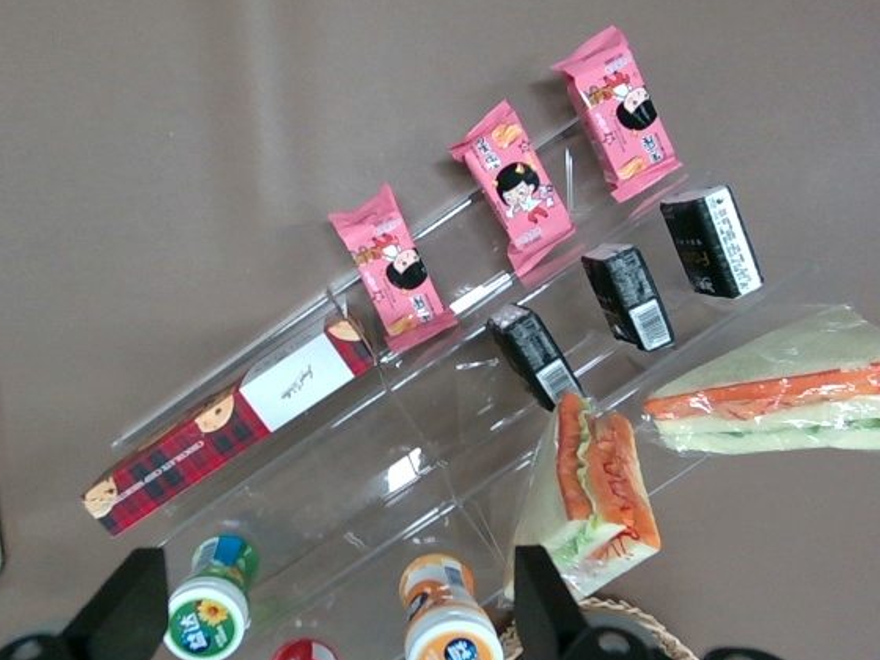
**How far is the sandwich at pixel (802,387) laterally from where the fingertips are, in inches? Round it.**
right by 10 inches

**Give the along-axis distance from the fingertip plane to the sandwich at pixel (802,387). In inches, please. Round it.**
~7 inches

